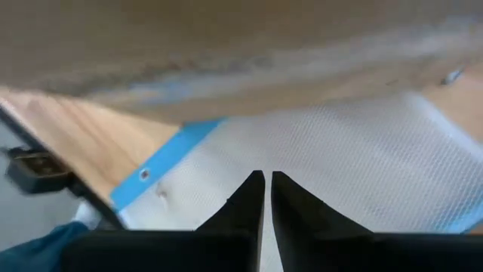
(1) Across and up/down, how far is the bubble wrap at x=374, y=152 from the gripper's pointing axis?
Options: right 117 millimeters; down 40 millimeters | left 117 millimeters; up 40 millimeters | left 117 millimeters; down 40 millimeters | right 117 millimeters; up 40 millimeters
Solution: right 117 millimeters; down 40 millimeters
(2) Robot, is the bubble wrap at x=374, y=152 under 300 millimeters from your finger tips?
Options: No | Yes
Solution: Yes
